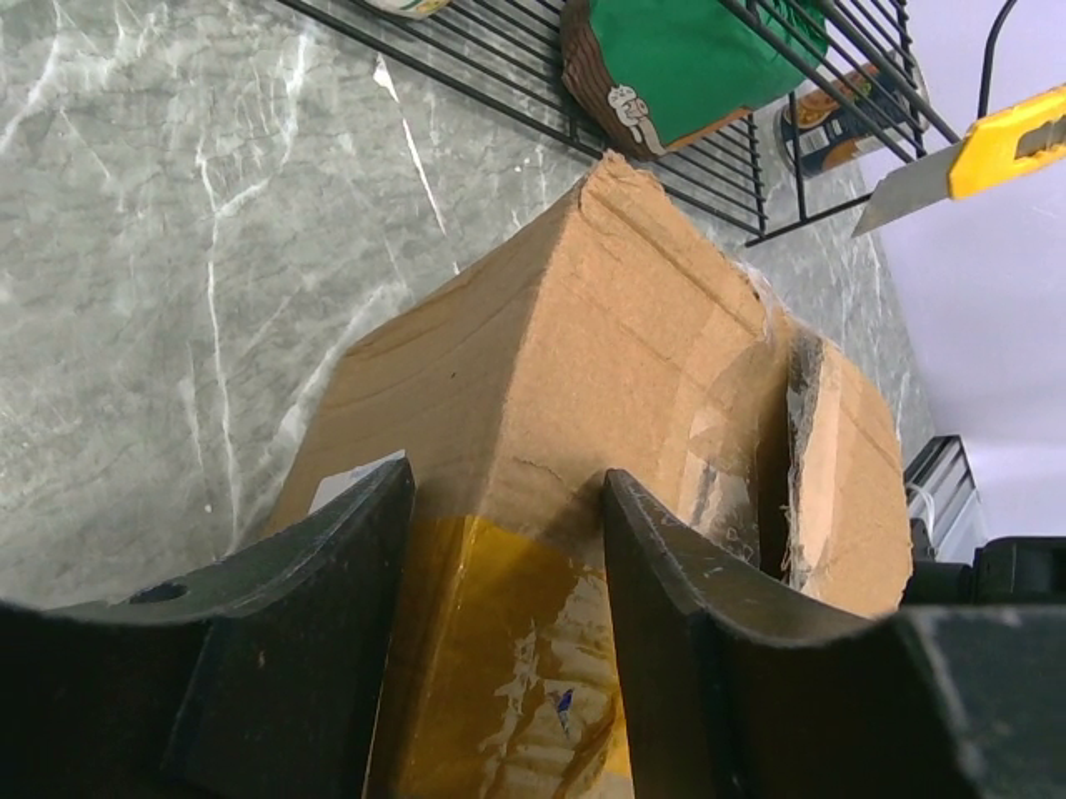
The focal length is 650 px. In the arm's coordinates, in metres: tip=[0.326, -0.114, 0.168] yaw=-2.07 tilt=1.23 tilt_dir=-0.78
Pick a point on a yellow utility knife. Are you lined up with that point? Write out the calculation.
Yellow utility knife: at (1020, 140)
Spot straight below the gripper: (504, 481)
Gap right in the picture ≈ 0.117 m
Gap up in the picture ≈ 0.099 m
Picture right, in the arm's axes = (cos(yaw), sin(yaw)) = (cos(-2.07), sin(-2.07)) = (-0.479, -0.878)
Picture up, in the arm's axes = (-sin(yaw), cos(yaw)) = (0.878, -0.479)
Move = gap right × picture right + gap up × picture up = 0.117 × (-0.479, -0.878) + 0.099 × (0.878, -0.479) = (0.031, -0.150) m
New position = tip + move = (0.326, -0.114) + (0.031, -0.150) = (0.357, -0.264) m
Length of the move = √(0.031² + (-0.150)²) = 0.153 m
Lined up (within 0.02 m)? 0.153 ≥ 0.02, so no
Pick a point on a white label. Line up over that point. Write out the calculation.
White label: at (327, 483)
Spot straight below the gripper: (504, 481)
Gap right in the picture ≈ -0.009 m
Gap up in the picture ≈ 0.006 m
Picture right, in the arm's axes = (cos(yaw), sin(yaw)) = (cos(-2.07), sin(-2.07)) = (-0.479, -0.878)
Picture up, in the arm's axes = (-sin(yaw), cos(yaw)) = (0.878, -0.479)
Move = gap right × picture right + gap up × picture up = -0.009 × (-0.479, -0.878) + 0.006 × (0.878, -0.479) = (0.010, 0.005) m
New position = tip + move = (0.326, -0.114) + (0.010, 0.005) = (0.336, -0.109) m
Length of the move = √(0.010² + 0.005²) = 0.011 m
Already lined up (within 0.02 m)? 0.011 < 0.02, so yes
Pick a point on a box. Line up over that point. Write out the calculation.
Box: at (605, 342)
Spot straight below the gripper: (504, 481)
Gap right in the picture ≈ 0.014 m
Gap up in the picture ≈ 0.031 m
Picture right, in the arm's axes = (cos(yaw), sin(yaw)) = (cos(-2.07), sin(-2.07)) = (-0.479, -0.878)
Picture up, in the arm's axes = (-sin(yaw), cos(yaw)) = (0.878, -0.479)
Move = gap right × picture right + gap up × picture up = 0.014 × (-0.479, -0.878) + 0.031 × (0.878, -0.479) = (0.021, -0.027) m
New position = tip + move = (0.326, -0.114) + (0.021, -0.027) = (0.347, -0.141) m
Length of the move = √(0.021² + (-0.027)²) = 0.034 m
Already lined up (within 0.02 m)? 0.034 ≥ 0.02, so no
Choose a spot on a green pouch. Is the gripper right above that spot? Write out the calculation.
Green pouch: at (663, 70)
Spot straight below the gripper: (504, 481)
Gap right in the picture ≈ 0.160 m
Gap up in the picture ≈ 0.254 m
Picture right, in the arm's axes = (cos(yaw), sin(yaw)) = (cos(-2.07), sin(-2.07)) = (-0.479, -0.878)
Picture up, in the arm's axes = (-sin(yaw), cos(yaw)) = (0.878, -0.479)
Move = gap right × picture right + gap up × picture up = 0.160 × (-0.479, -0.878) + 0.254 × (0.878, -0.479) = (0.146, -0.262) m
New position = tip + move = (0.326, -0.114) + (0.146, -0.262) = (0.472, -0.376) m
Length of the move = √(0.146² + (-0.262)²) = 0.300 m
Lined up (within 0.02 m)? 0.300 ≥ 0.02, so no
